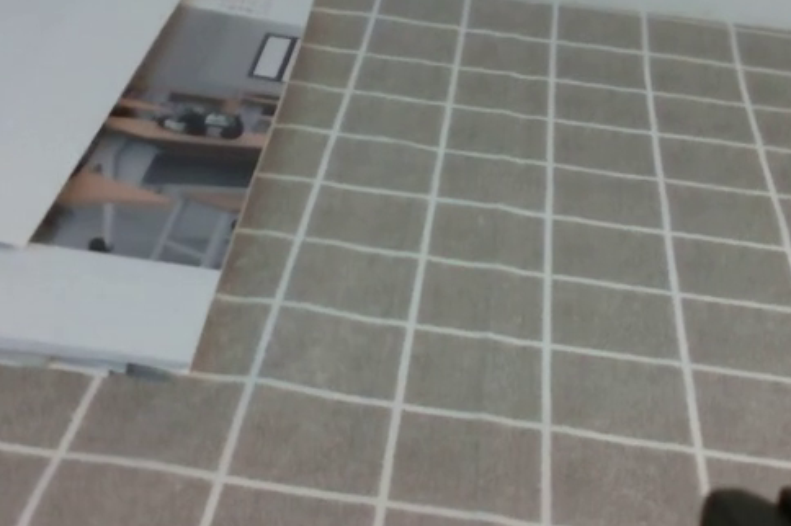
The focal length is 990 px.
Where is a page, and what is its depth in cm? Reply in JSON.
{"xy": [159, 185], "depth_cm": 37.7}
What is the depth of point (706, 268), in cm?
38.6
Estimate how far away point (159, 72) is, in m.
0.437
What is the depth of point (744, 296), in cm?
37.5
